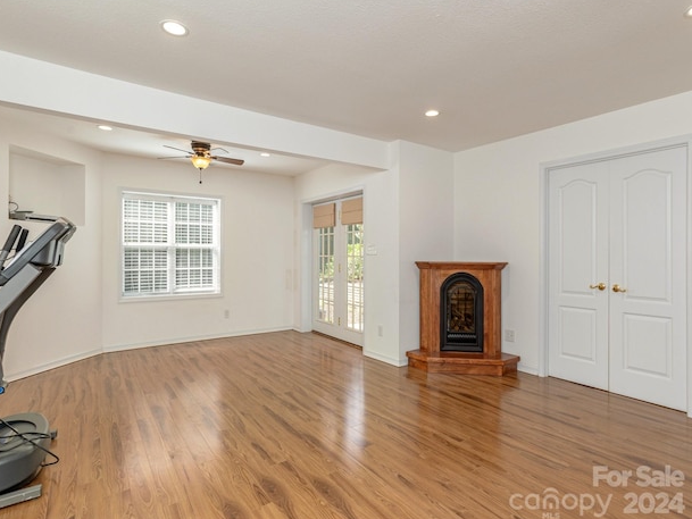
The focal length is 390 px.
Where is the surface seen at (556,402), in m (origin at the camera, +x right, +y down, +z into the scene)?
(1.86, 1.27, 3.45)

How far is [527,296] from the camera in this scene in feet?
14.2

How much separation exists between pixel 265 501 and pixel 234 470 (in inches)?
14.8

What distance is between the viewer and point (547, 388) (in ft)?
12.5

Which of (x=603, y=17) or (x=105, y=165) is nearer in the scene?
(x=603, y=17)

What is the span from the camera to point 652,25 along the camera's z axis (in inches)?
88.7

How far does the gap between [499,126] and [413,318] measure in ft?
7.70

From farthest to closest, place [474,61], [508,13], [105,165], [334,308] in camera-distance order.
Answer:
[334,308], [105,165], [474,61], [508,13]

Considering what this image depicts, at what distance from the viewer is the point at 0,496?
2.03 m

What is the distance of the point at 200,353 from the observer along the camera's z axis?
5102 mm

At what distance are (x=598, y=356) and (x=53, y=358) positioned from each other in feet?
19.1

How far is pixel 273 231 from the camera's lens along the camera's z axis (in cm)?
659

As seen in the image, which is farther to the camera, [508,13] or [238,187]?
[238,187]

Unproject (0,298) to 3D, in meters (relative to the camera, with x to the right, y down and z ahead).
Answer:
(-1.85, 0.21, 2.09)

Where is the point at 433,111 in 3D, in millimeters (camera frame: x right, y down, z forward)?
(818, -1381, 3651)

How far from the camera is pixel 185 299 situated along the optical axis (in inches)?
228

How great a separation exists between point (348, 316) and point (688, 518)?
426cm

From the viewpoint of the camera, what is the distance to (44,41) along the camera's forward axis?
246 centimetres

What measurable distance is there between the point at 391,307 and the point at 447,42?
9.82ft

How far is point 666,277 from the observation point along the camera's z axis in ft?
11.0

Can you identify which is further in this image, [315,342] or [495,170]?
[315,342]

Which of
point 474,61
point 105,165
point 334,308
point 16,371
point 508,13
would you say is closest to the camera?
point 508,13

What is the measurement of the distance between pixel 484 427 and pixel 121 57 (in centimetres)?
369
